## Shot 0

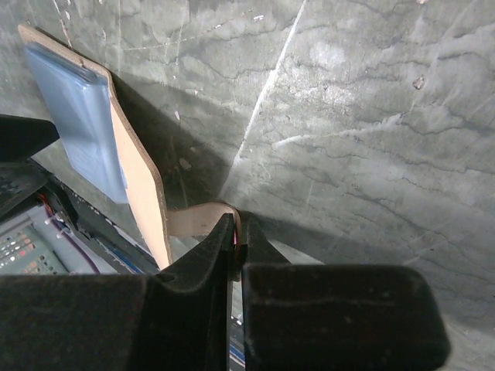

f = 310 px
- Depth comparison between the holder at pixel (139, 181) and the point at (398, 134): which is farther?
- the holder at pixel (139, 181)
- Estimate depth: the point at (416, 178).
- 8.8 centimetres
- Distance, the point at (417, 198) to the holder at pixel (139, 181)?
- 12.5 centimetres
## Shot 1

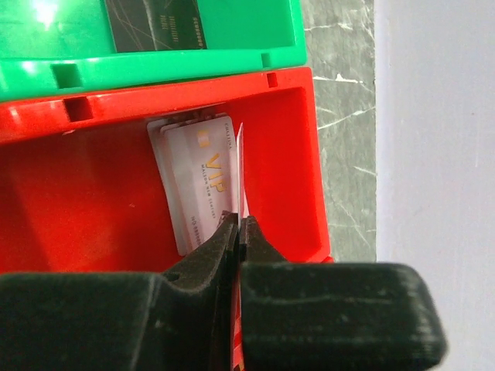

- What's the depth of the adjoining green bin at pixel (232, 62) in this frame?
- 13.2 centimetres
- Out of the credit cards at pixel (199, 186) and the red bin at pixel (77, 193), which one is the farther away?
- the credit cards
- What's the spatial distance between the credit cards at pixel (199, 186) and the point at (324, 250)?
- 9.2 centimetres
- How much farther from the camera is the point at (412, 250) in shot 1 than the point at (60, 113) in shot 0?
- 24.1 centimetres
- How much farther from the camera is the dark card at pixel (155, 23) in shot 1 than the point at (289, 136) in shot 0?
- 7.1 centimetres
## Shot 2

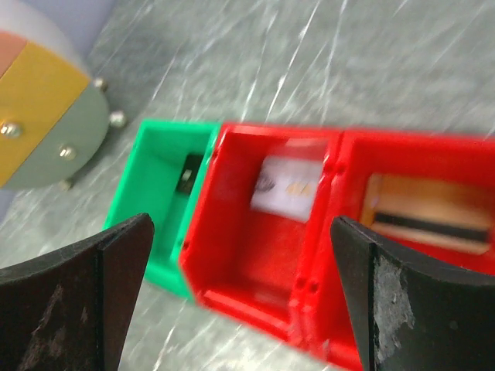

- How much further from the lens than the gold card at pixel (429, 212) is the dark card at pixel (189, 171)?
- 14.4 centimetres
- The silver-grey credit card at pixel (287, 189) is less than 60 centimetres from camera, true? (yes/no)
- yes
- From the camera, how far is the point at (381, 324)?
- 9.4 centimetres
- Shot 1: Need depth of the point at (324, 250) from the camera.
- 19.9 centimetres
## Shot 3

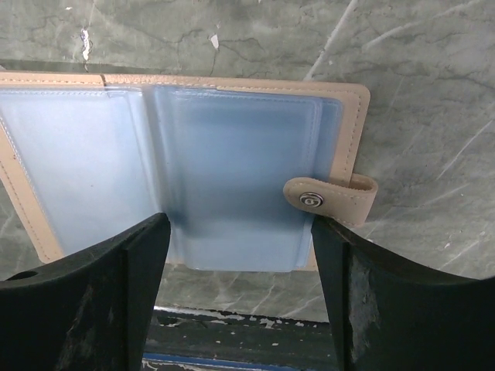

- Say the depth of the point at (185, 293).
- 19.2 centimetres
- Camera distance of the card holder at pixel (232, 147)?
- 13.1 centimetres
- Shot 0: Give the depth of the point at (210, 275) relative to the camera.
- 7.4 centimetres
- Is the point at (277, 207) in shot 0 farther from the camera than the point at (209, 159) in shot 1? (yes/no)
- no
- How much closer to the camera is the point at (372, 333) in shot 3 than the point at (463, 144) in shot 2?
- 12.2 centimetres
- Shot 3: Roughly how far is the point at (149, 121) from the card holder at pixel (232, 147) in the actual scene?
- 3.6 centimetres
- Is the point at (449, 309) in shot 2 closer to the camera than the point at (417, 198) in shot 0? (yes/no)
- yes
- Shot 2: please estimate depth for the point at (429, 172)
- 25.1 centimetres
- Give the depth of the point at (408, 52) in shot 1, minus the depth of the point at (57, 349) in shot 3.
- 32.1 centimetres
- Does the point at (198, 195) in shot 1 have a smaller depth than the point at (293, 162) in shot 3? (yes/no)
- no
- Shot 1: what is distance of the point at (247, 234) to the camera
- 11.2 centimetres
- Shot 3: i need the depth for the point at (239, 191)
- 14.3 centimetres
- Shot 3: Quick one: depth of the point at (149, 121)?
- 12.6 centimetres
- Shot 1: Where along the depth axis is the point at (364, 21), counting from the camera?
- 36.8 centimetres
